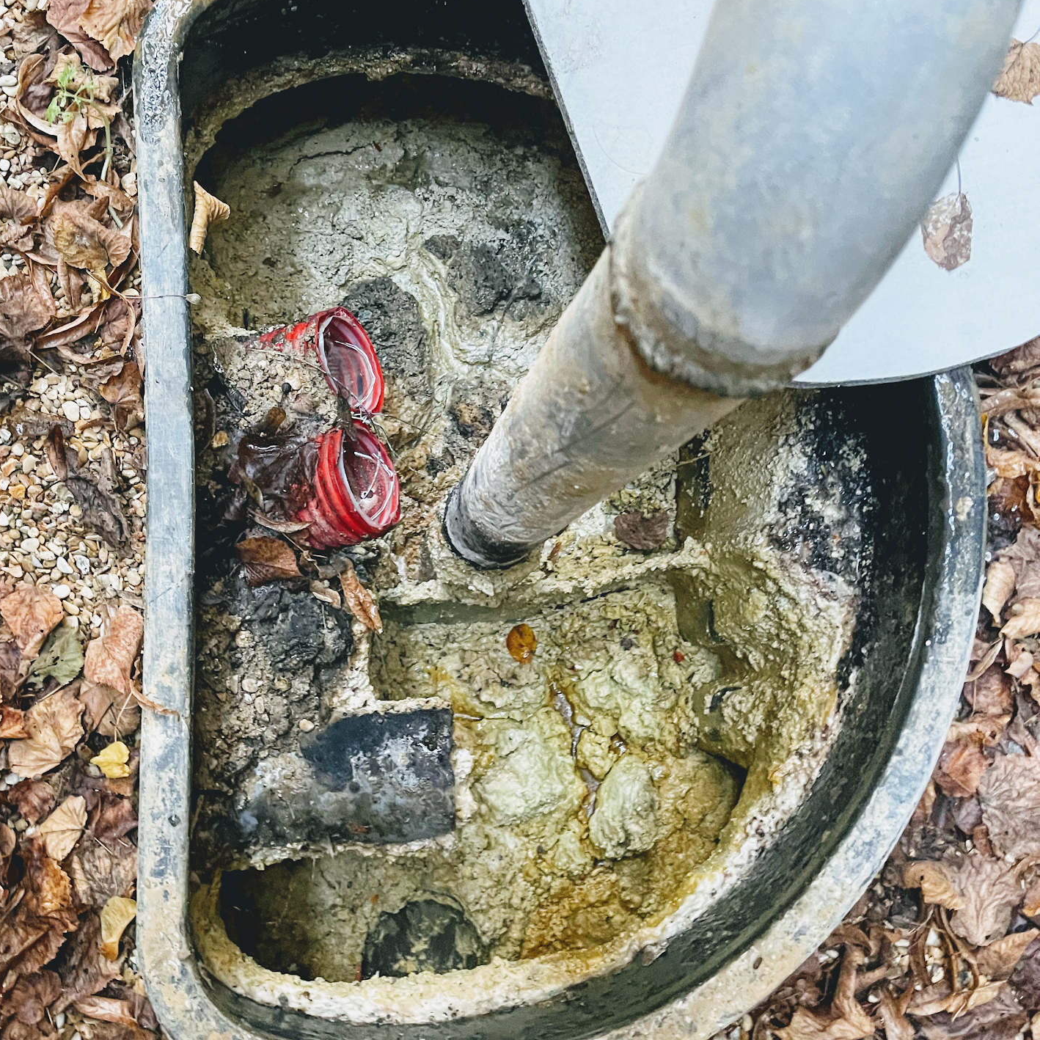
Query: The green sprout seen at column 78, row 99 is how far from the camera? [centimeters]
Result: approximately 83.5 cm
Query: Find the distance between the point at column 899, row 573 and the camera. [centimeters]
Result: approximately 72.9 cm
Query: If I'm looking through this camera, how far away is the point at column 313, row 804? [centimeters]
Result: approximately 73.6 cm
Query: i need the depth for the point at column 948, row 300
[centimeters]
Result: approximately 70.7 cm
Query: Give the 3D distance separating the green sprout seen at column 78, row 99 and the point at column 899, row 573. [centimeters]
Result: approximately 53.2 cm
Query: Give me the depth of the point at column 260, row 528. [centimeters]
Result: approximately 74.4 cm
